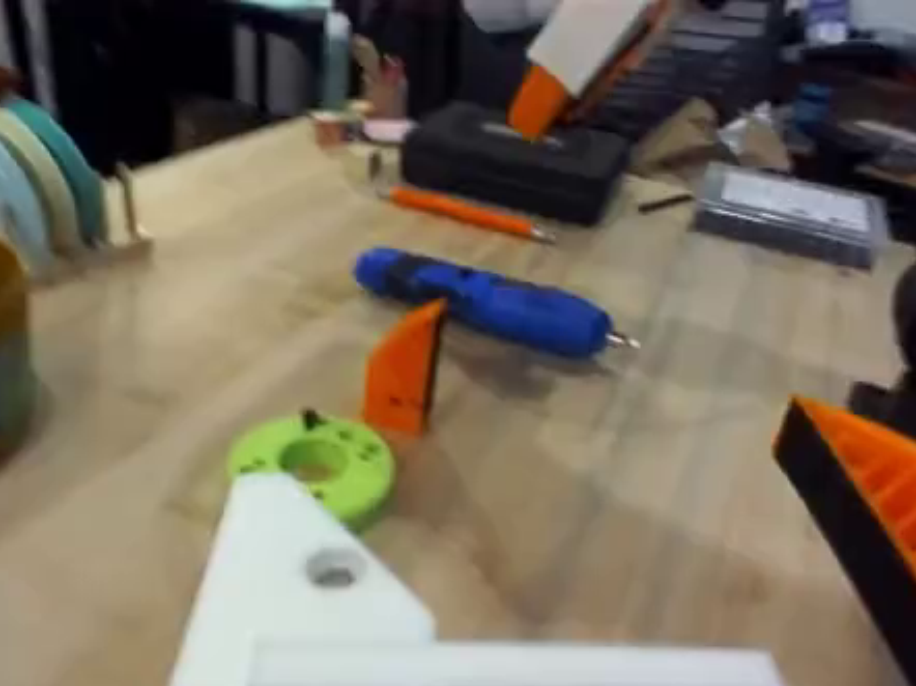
Find the depth of the green disc near [326, 448]. Give it in inches. Number only. 16.6
Find the depth of the screwdriver near [529, 313]. Give it in inches. Number only. 21.5
Give me the width of the screwdriver near [529, 313], please. Give it in inches. Number only. 1.6
